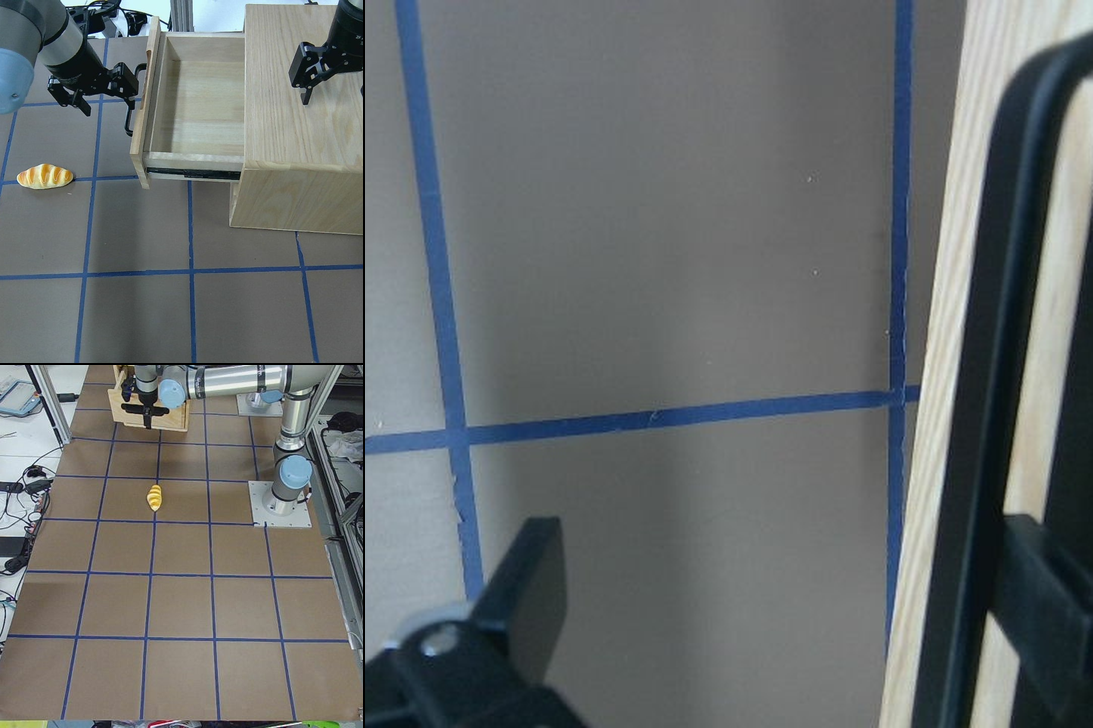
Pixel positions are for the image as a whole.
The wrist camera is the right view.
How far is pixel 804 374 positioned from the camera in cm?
39.2

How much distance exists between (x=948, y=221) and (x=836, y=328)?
0.169 meters

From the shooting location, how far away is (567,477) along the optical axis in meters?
0.376

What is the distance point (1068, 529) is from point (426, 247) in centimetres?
30.2

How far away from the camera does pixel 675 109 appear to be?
1.150 ft

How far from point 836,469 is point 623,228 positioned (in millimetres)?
180

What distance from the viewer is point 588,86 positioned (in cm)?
34.0

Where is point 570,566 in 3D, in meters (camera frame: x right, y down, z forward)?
(-0.086, 0.110, 0.387)

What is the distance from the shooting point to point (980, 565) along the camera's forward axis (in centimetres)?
13.7

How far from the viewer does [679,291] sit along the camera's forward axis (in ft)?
1.210

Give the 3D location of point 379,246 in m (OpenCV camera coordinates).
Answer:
(-0.166, -0.056, 0.335)

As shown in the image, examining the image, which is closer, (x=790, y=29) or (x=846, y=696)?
(x=790, y=29)

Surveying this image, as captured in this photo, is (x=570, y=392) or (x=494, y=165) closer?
(x=494, y=165)

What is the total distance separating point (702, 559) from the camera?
402 mm

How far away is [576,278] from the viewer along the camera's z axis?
1.171 feet

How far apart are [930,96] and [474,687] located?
0.367m

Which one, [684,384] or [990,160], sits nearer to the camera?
[990,160]
